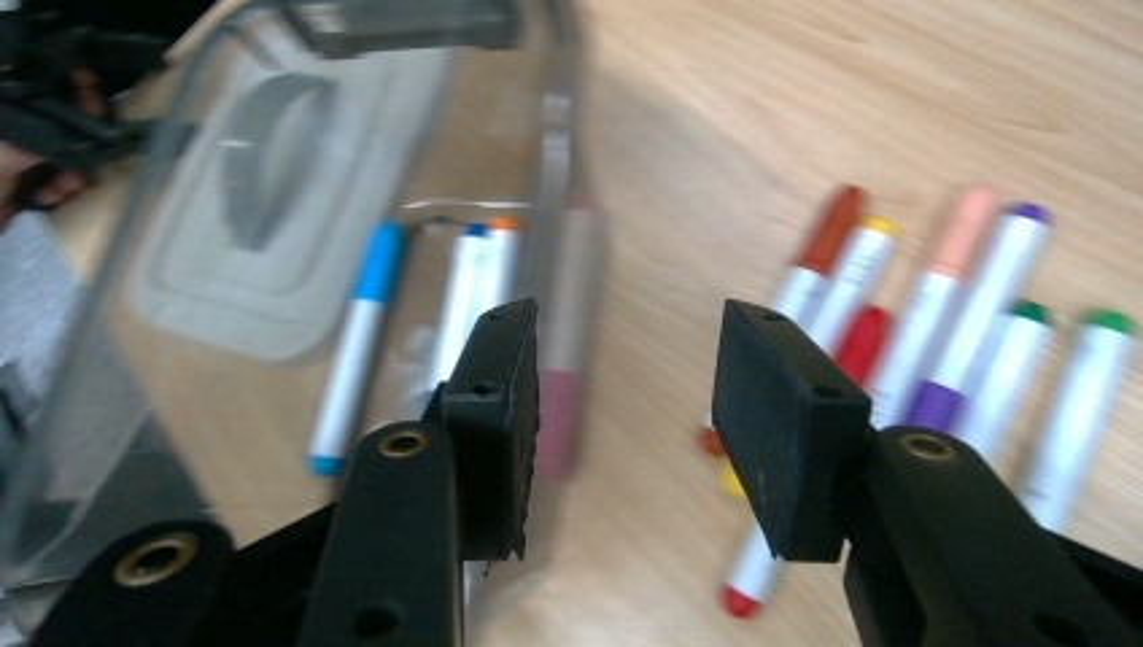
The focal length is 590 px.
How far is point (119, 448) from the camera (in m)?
0.344
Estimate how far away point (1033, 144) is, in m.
0.258
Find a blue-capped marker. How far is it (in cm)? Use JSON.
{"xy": [351, 354], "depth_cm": 30.2}
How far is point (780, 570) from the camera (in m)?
0.234
